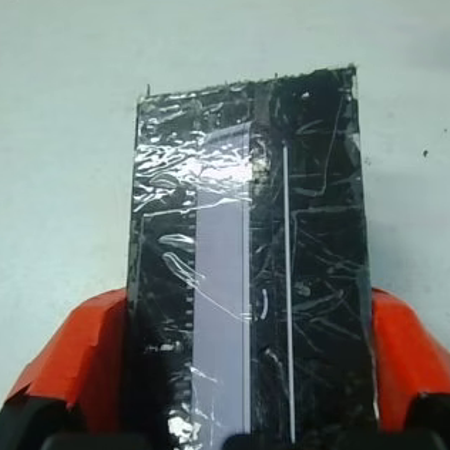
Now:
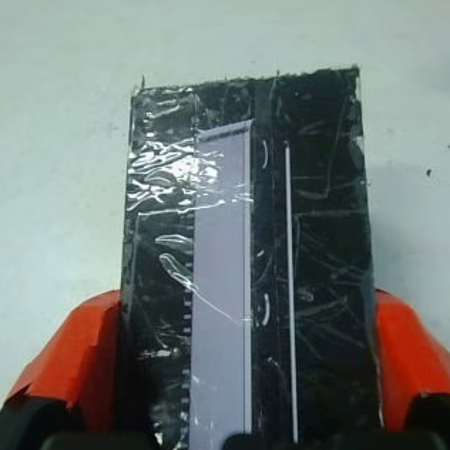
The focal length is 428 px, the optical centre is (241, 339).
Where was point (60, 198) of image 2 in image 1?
[74, 185]
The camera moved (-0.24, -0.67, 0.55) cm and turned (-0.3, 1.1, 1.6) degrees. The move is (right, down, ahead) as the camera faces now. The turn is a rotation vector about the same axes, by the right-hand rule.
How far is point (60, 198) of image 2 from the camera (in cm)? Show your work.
In image 1: (74, 185)
Lens distortion: small
Without the rotation = (74, 185) rotated by (0.3, -1.1, -1.6) degrees = (60, 186)
Disparity in y = 186 - 198 = -12 px
Pixels from centre = 186 - 339 = -153 px
Depth = (focal length * move down - pixels from centre * move ahead) / disparity = (428 * (-0.67) - (-153) * 0.55) / (-12) = (-286.76 - (-84.15)) / (-12) = -202.61 / (-12) = 16.9 cm
